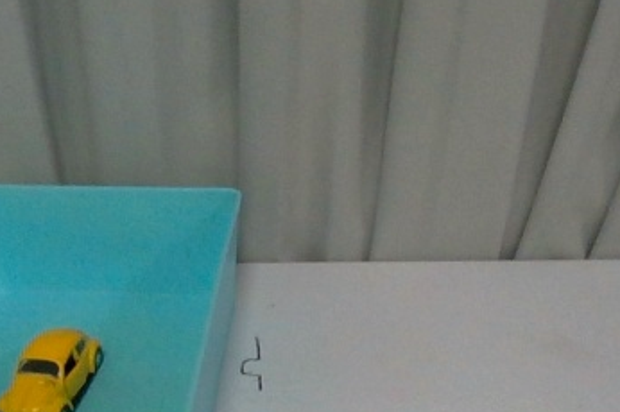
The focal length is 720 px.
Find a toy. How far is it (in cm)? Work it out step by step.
Pixel: (58, 364)
Opposite edges: (16, 366), (76, 401)
Span in the image = sqrt((76 - 16)**2 + (401 - 366)**2) = 69 px
Real span ~ 4.6 cm
Distance from the camera = focal length * real span / span in the image = 720 * 4.6 / 69 = 48.0 cm
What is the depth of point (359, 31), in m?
0.528
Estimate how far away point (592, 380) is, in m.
0.542
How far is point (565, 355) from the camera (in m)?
0.575
